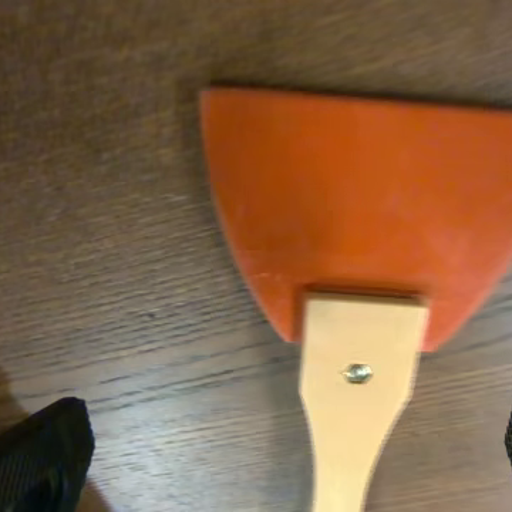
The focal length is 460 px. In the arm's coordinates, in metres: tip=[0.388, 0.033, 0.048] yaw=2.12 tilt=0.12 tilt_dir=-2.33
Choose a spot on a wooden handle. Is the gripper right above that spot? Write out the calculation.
Wooden handle: pixel (363, 327)
Going straight down, the gripper lands at: (306, 324)
Offset right in the picture: about 0.017 m
Offset up in the picture: about -0.001 m
Picture right, in the arm's axes = (cos(yaw), sin(yaw)) = (cos(2.12), sin(2.12)) = (-0.522, 0.853)
Picture up, in the arm's axes = (-sin(yaw), cos(yaw)) = (-0.853, -0.522)
Move = offset right * picture right + offset up * picture up = 0.017 * (-0.522, 0.853) + (-0.001) * (-0.853, -0.522) = (-0.008, 0.015) m
Target = tip + move = (0.388, 0.033) + (-0.008, 0.015) = (0.380, 0.048) m
Length of the move = sqrt((-0.008)^2 + 0.015^2) = 0.017 m
Lined up (within 0.02 m)? 0.017 < 0.02, so yes
